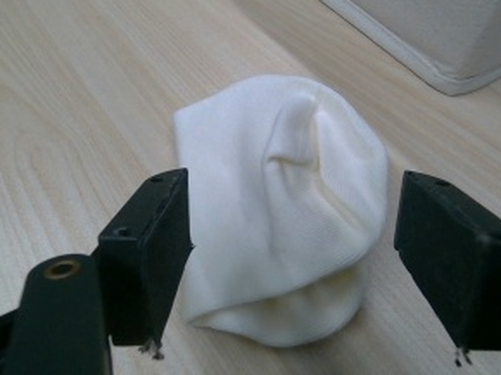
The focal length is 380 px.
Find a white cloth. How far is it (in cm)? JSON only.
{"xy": [284, 156], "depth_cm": 12.4}
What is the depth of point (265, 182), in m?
0.122
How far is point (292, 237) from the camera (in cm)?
11.6
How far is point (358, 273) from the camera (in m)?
0.125
